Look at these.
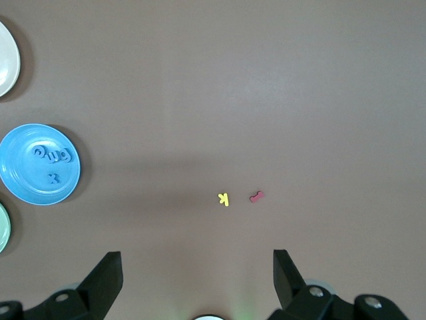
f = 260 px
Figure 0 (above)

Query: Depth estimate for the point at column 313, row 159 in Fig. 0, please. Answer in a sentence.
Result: Along the camera's viewing axis, the point at column 313, row 159 in Fig. 0 is 626 millimeters out.
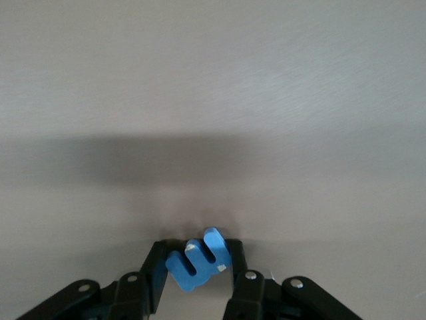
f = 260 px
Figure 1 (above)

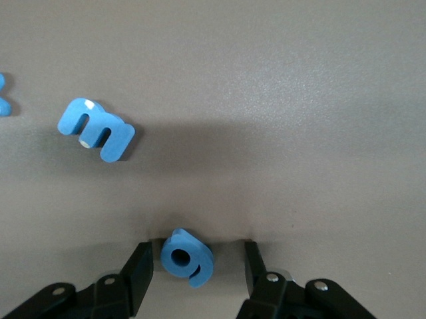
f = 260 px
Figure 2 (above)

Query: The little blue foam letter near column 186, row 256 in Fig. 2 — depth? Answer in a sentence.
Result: Along the camera's viewing axis, the little blue foam letter near column 186, row 256 in Fig. 2 is 154 millimeters out.
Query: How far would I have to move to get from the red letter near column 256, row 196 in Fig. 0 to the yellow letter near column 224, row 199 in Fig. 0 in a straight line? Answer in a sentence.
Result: A string stretched from the red letter near column 256, row 196 in Fig. 0 to the yellow letter near column 224, row 199 in Fig. 0 would measure 81 millimeters.
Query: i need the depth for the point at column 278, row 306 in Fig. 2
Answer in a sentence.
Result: The z-distance from the camera to the point at column 278, row 306 in Fig. 2 is 89 millimeters.
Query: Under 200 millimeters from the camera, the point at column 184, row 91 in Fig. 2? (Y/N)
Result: Y
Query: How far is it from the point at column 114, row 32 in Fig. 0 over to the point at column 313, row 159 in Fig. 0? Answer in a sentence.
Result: The distance separating the point at column 114, row 32 in Fig. 0 and the point at column 313, row 159 in Fig. 0 is roughly 553 millimeters.
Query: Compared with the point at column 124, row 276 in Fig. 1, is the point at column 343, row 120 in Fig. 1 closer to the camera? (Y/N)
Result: N
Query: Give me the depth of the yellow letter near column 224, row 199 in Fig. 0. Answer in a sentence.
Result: From the lens, the yellow letter near column 224, row 199 in Fig. 0 is about 642 millimeters away.
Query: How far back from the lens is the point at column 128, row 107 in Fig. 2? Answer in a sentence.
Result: The point at column 128, row 107 in Fig. 2 has a depth from the camera of 144 millimeters.
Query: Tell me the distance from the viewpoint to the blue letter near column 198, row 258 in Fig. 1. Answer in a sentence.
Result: The estimated depth of the blue letter near column 198, row 258 in Fig. 1 from the camera is 144 millimeters.
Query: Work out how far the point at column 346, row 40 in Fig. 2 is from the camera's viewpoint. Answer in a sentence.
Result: The point at column 346, row 40 in Fig. 2 sits 137 millimeters from the camera.
